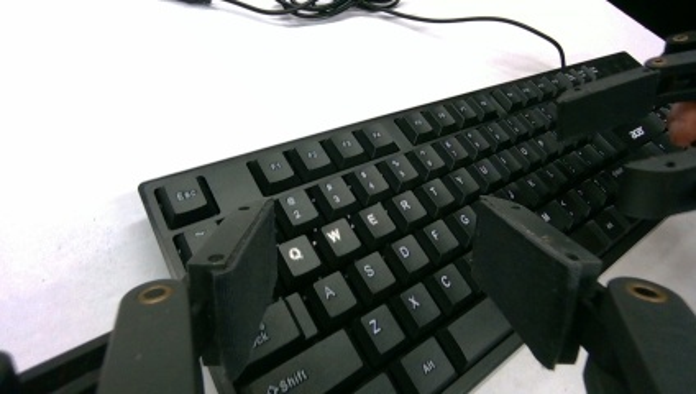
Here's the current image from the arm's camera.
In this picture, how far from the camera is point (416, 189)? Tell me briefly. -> From the lens, point (416, 189) is about 17.3 cm away.
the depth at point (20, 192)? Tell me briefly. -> In camera coordinates, point (20, 192) has a depth of 14.2 cm.
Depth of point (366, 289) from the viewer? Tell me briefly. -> Seen from the camera, point (366, 289) lies at a depth of 13.7 cm.
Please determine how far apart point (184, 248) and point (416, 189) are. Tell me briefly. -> Point (416, 189) lies at a distance from point (184, 248) of about 10.5 cm.
